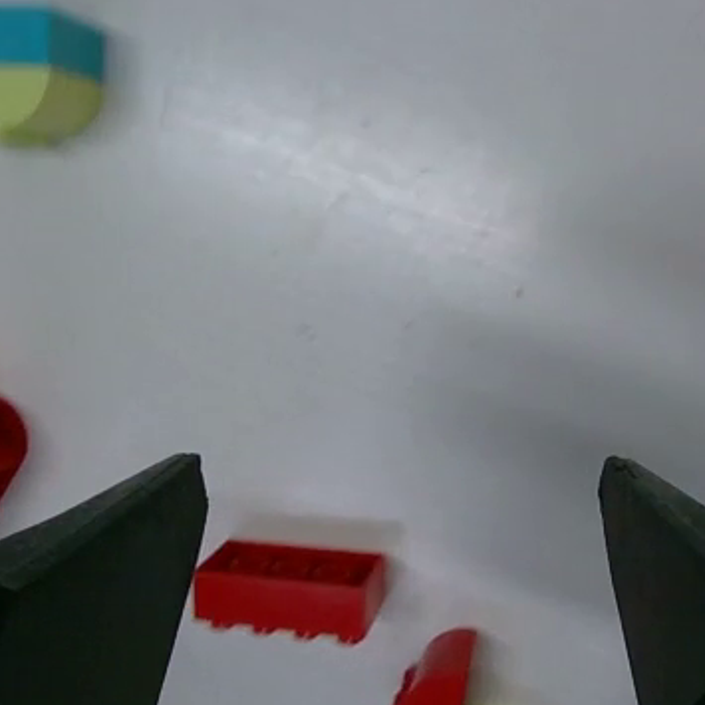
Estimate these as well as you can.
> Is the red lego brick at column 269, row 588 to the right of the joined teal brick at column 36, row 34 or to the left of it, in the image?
Right
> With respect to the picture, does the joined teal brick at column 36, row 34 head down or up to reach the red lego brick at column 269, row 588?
Down
